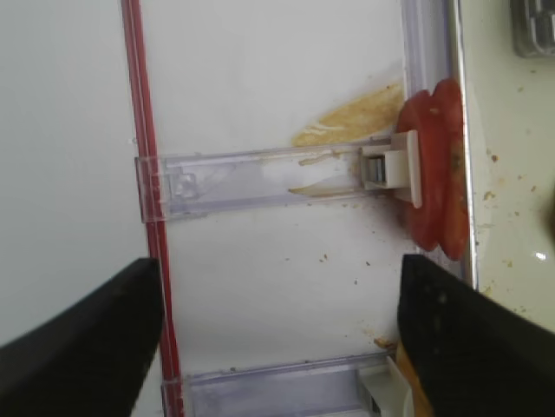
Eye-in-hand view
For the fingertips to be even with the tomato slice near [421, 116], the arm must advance 11 cm.
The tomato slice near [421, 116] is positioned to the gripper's right.
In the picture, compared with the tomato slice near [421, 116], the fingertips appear lower.
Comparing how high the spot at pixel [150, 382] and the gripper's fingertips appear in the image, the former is lower.
